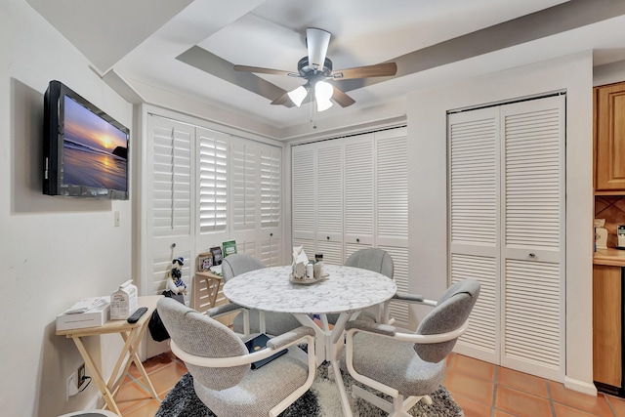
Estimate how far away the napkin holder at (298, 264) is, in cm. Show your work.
Opposite edges: (301, 245), (298, 279)
True span ≈ 23.6 cm
Span in the image = √((301 - 298)² + (279 - 245)²) = 34 px
Focal length ≈ 280 px
Depth = focal length · true span / span in the image = 280 · 23.6 / 34 = 194.4 cm
